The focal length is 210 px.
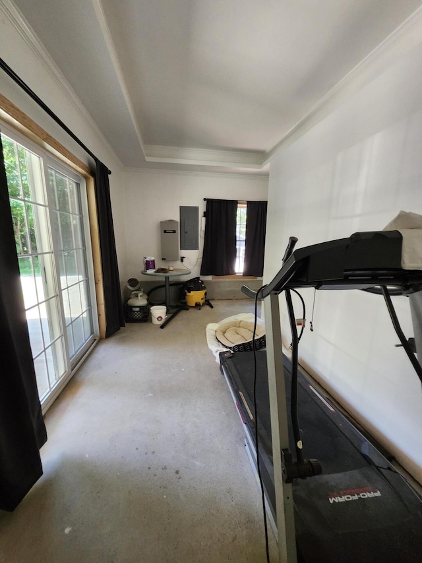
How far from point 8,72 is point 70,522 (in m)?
2.33

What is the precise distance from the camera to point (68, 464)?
129 cm

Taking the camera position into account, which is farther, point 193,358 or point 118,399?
point 193,358

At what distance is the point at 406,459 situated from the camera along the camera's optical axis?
1294 millimetres

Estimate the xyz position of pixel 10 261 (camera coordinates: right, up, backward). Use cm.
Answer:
(-105, 10, -110)

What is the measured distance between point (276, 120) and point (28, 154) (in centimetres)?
270

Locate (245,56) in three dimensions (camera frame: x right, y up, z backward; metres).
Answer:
(0.29, 1.87, -1.76)

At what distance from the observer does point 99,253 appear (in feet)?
8.48

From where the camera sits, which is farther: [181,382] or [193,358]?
[193,358]

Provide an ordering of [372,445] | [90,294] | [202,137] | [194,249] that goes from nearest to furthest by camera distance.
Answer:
1. [372,445]
2. [90,294]
3. [202,137]
4. [194,249]

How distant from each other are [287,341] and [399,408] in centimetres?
135

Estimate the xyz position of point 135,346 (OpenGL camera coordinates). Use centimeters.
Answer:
(-95, -82, -266)

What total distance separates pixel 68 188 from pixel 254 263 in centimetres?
346

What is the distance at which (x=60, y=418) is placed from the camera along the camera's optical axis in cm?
162

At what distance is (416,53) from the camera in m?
1.23

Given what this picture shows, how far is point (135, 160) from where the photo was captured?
3539mm

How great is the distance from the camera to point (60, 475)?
1.23m

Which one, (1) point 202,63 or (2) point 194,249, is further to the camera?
(2) point 194,249

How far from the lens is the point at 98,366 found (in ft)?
7.39

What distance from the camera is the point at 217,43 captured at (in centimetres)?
165

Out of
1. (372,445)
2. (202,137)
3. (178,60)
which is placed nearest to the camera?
(372,445)

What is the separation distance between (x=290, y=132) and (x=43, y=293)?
351 centimetres

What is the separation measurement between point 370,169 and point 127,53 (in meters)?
2.13
